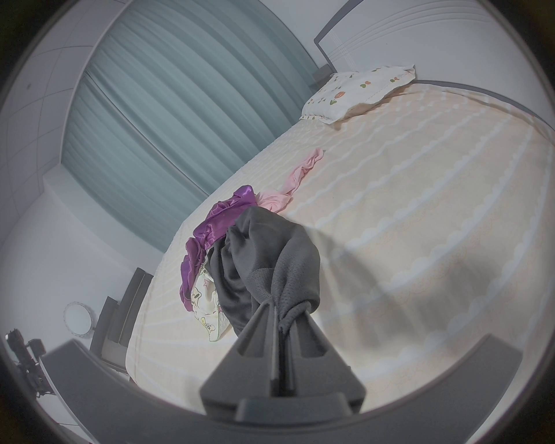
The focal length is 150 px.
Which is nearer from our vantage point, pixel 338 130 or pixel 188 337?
pixel 188 337

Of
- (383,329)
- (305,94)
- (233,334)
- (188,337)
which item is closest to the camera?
(383,329)

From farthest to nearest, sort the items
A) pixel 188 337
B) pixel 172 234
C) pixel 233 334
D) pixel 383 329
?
pixel 172 234 > pixel 188 337 > pixel 233 334 > pixel 383 329

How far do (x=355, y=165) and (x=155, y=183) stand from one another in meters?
2.09

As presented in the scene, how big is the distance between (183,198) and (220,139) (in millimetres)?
877

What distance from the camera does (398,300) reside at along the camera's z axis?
0.405 feet

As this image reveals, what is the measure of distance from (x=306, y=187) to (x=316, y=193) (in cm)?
5.2

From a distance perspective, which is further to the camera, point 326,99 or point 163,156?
point 163,156

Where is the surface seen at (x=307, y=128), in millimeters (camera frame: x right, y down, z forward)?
(161, -488, 694)

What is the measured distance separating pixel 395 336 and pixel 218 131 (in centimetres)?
166.3

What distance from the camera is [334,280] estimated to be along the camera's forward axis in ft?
0.62

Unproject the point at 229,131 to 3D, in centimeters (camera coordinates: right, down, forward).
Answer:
(-45.9, -86.8, 126.5)

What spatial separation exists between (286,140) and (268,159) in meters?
0.18

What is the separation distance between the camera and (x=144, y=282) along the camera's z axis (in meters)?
1.77

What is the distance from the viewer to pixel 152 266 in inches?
79.40

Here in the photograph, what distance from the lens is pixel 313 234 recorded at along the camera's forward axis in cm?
26.4

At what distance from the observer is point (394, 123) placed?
288 millimetres

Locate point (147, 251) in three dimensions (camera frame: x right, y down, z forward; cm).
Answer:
(-221.6, 49.5, 205.2)

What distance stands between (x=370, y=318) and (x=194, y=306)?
1.164 feet

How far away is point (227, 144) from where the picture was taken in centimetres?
134.1

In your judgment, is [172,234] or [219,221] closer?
[219,221]

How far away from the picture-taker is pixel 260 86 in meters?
1.04

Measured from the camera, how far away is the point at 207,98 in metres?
1.04
